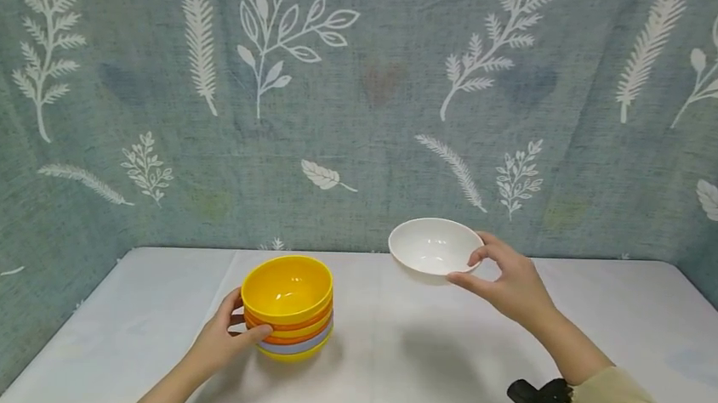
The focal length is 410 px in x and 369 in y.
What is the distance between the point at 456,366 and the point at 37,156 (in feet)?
2.15

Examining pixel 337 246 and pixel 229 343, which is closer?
pixel 229 343

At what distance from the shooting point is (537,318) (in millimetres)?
407

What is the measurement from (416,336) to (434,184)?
0.28 meters

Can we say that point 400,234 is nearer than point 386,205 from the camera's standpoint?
Yes

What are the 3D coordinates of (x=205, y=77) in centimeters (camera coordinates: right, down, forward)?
(-23.6, -21.0, 64.3)

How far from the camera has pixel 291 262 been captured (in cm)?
52.8

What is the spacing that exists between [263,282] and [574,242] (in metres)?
0.55

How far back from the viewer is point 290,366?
21.45 inches

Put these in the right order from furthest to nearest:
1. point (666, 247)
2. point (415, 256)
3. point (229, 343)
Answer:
point (666, 247)
point (415, 256)
point (229, 343)

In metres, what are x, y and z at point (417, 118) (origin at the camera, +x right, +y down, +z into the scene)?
(0.092, -0.145, 0.662)

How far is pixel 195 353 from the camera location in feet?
1.43

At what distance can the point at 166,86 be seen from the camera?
0.65 meters

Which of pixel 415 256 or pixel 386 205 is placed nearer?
pixel 415 256

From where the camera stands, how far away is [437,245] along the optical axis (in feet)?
1.70

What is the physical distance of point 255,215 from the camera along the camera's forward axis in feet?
2.50

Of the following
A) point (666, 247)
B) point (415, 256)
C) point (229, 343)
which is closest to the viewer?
point (229, 343)

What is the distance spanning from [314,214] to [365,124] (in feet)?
0.68

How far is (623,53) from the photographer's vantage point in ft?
1.98

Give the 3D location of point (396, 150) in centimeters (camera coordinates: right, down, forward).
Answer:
(6.1, -9.2, 68.4)

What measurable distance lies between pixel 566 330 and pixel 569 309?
0.28 m

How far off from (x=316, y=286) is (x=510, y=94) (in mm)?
429

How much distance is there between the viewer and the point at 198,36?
0.61 m
